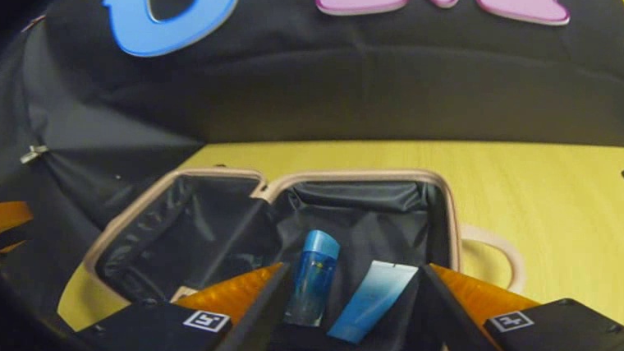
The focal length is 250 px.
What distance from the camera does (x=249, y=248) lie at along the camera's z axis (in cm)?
26.7

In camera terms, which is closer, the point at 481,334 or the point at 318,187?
the point at 481,334

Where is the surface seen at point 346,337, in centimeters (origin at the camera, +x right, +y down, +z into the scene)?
(2.5, 16.9, 18.0)

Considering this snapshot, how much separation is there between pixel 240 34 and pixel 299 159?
294 millimetres

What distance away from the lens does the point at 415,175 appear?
0.908ft

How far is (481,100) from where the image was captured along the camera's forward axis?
0.334 m

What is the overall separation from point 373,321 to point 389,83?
381 mm

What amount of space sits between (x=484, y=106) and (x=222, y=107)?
1.706 feet

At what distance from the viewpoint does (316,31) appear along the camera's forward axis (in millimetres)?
320

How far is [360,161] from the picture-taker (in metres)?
0.430

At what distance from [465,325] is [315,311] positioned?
0.186m

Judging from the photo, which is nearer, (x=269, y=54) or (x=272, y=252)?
(x=272, y=252)

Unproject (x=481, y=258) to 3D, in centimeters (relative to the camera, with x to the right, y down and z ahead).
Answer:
(18.6, 10.5, 21.4)

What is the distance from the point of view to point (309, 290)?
229 mm

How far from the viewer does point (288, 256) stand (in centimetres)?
29.2

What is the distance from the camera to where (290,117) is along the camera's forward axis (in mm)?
485

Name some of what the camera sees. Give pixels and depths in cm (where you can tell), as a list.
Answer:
- yellow table (562, 216)
- light-blue tube (373, 301): 20.9 cm
- blue bottle (313, 274): 24.1 cm
- suitcase (192, 233)

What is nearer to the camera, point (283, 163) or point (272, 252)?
point (272, 252)
